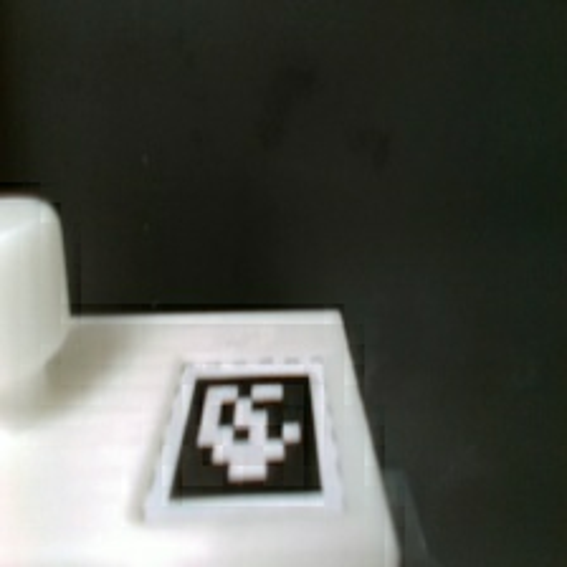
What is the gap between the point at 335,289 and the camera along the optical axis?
0.14 metres

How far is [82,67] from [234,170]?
1.95 inches

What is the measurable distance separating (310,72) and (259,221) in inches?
1.24

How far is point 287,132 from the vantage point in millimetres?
129

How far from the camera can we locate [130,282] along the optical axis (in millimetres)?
137

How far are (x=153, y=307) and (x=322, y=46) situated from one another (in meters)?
0.07

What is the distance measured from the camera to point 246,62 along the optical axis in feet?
0.41

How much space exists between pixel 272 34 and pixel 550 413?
4.98 inches

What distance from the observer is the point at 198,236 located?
134mm

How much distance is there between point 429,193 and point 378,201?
0.055ft

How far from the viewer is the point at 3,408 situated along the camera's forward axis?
0.227 feet

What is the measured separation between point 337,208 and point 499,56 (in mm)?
57

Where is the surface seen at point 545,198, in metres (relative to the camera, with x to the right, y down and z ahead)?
(0.086, -0.015, 0.134)

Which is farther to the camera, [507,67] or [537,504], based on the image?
[537,504]

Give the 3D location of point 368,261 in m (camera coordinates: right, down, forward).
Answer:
(0.028, -0.003, 0.137)

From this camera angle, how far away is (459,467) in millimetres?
152

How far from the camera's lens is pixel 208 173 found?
0.429 feet

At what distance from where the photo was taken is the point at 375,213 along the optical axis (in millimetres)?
134

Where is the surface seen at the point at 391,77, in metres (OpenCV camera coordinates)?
(0.033, -0.036, 0.126)

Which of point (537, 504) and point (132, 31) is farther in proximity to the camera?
point (537, 504)
